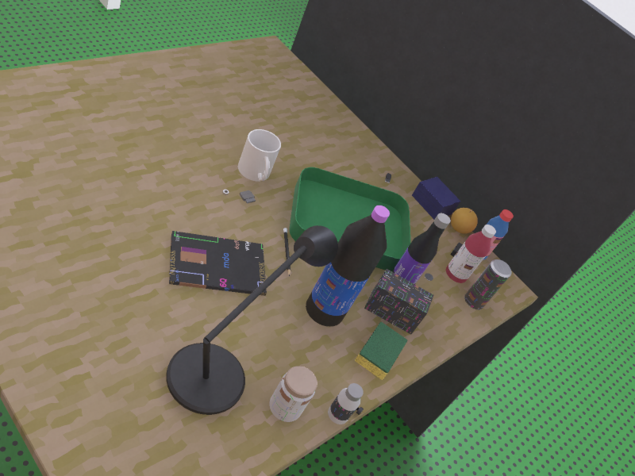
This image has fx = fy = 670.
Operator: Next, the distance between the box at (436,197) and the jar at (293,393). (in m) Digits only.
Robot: 0.79
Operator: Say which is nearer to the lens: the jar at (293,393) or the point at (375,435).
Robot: jar at (293,393)
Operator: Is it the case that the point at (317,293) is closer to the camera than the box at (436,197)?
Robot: Yes.
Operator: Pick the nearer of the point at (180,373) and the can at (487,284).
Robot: point at (180,373)
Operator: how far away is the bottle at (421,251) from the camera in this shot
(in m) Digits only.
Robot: 1.46
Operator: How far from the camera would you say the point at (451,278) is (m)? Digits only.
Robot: 1.66
